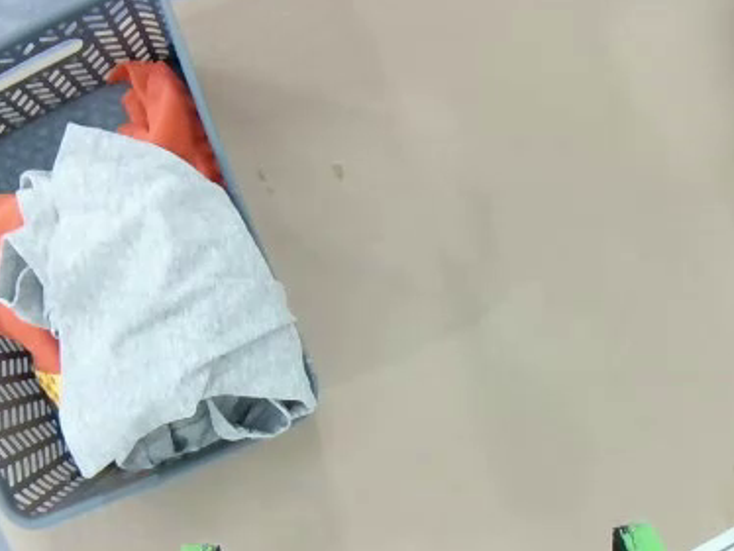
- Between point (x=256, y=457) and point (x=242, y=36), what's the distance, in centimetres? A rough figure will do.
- 33 cm
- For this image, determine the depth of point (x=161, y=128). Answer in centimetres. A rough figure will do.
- 44 cm
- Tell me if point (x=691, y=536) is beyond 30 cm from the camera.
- Yes
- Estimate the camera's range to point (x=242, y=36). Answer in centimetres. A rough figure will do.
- 55 cm
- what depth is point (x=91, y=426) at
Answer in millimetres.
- 346 mm
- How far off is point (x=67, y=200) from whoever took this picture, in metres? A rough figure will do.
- 0.36 m
